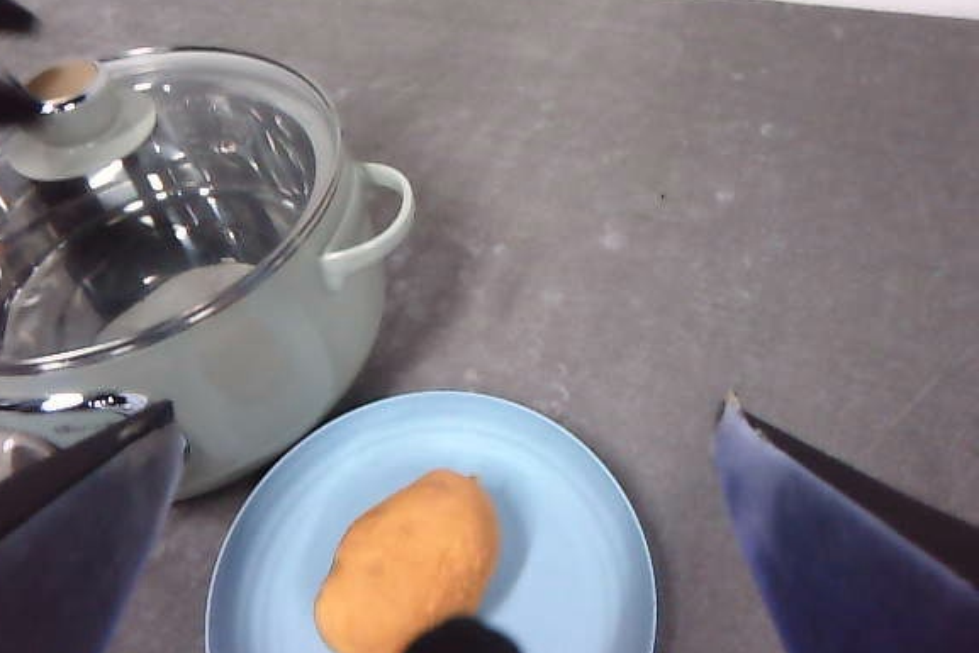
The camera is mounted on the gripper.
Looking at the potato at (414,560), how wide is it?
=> Approx. 5.4cm
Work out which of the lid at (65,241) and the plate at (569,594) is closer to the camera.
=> The plate
